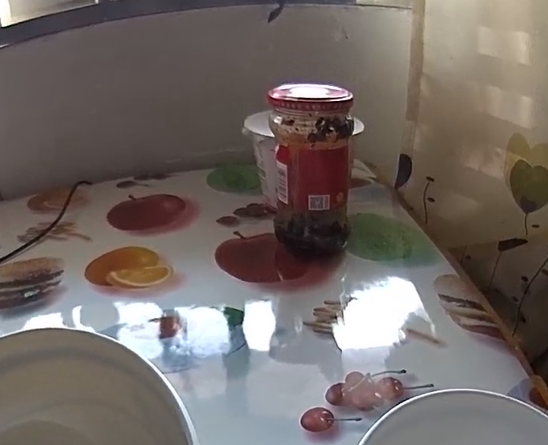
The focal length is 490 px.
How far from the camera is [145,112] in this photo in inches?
22.79

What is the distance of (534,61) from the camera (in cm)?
40.1

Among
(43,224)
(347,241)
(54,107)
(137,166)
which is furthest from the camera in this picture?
(137,166)

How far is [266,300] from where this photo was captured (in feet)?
1.17

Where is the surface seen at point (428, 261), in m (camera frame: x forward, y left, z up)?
(0.408, -0.134, -0.027)

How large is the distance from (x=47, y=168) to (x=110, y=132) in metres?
0.10

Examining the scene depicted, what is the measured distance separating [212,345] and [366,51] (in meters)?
0.44

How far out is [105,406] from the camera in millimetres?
135

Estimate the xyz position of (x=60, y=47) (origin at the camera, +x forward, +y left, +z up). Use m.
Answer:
(0.527, 0.240, 0.228)

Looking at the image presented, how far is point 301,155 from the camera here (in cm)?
37.2

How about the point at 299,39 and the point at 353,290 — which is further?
the point at 299,39

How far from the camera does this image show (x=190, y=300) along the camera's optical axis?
35.7 centimetres

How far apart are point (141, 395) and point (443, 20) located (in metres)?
0.49

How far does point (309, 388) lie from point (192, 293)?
131 millimetres

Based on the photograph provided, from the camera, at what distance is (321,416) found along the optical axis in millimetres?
258

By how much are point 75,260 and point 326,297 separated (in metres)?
0.23

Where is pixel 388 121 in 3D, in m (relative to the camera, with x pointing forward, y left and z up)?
(0.628, -0.153, 0.139)

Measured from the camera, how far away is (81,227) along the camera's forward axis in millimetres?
478

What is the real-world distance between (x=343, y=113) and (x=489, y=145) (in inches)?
7.67

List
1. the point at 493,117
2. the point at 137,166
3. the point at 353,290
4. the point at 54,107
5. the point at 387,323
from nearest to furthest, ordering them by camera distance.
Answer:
the point at 387,323 < the point at 353,290 < the point at 493,117 < the point at 54,107 < the point at 137,166

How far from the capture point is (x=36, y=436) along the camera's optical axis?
134 millimetres

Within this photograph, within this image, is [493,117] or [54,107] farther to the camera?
[54,107]

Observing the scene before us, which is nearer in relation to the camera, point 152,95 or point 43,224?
point 43,224
